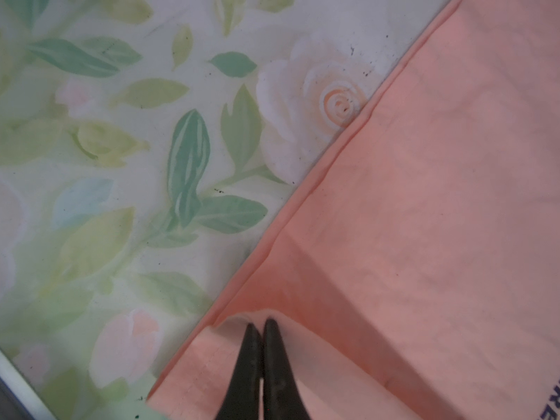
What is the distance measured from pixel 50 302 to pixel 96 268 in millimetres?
28

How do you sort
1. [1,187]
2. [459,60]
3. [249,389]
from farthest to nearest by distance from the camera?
[459,60] > [1,187] > [249,389]

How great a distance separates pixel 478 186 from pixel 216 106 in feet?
0.635

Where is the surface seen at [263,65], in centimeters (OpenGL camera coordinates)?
(-1.1, 8.7, -14.9)

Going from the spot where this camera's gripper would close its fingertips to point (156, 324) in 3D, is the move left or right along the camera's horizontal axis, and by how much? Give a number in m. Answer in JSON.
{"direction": "left", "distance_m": 0.063}

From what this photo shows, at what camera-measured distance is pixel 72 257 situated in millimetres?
123

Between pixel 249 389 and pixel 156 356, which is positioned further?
pixel 156 356

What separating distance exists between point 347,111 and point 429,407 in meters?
0.194

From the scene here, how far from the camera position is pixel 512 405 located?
184mm

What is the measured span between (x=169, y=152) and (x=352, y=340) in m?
0.159

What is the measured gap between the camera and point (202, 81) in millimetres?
140

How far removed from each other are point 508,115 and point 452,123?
51 mm

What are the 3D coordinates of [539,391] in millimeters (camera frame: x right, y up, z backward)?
(187, -123, -190)

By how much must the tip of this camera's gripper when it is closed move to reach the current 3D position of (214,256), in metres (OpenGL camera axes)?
(-0.032, 0.022, -0.045)

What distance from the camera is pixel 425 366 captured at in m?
0.170

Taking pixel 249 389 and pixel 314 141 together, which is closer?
pixel 249 389

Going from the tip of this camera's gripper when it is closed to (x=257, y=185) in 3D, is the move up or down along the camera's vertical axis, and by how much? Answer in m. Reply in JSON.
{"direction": "up", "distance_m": 0.062}

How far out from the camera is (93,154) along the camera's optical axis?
0.126 metres

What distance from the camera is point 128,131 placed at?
0.130 m

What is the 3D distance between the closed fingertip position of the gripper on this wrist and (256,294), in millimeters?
50

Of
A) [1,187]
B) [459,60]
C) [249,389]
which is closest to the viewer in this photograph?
[249,389]

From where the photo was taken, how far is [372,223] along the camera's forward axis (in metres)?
0.162

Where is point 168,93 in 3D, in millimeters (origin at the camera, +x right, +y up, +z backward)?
(-67, 65, -135)

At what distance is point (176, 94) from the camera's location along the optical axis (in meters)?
0.136

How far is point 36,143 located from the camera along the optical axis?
0.391ft

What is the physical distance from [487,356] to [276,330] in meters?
0.183

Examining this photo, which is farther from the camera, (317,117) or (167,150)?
(317,117)
